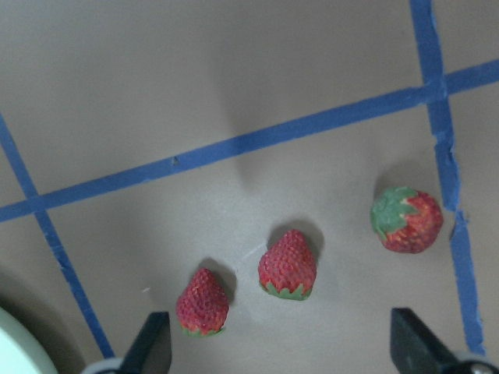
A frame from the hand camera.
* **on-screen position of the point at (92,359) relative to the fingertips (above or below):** below
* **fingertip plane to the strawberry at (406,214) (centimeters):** 0.7
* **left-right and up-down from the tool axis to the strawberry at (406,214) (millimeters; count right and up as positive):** 58, 46
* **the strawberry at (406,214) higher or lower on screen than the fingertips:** higher
